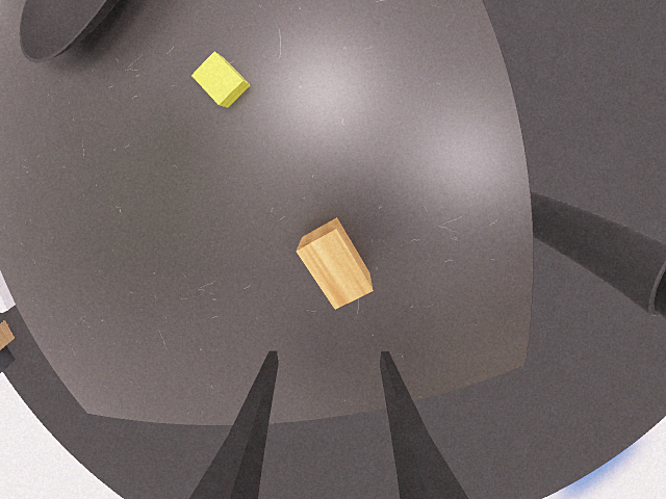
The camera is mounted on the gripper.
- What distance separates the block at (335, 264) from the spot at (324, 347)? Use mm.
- 91 millimeters.
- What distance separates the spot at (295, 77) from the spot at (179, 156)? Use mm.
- 97 millimeters.
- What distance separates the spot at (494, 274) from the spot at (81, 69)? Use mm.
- 392 millimeters.
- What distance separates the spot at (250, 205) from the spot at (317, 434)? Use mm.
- 1535 millimeters.
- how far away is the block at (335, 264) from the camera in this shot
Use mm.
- 174 millimeters.
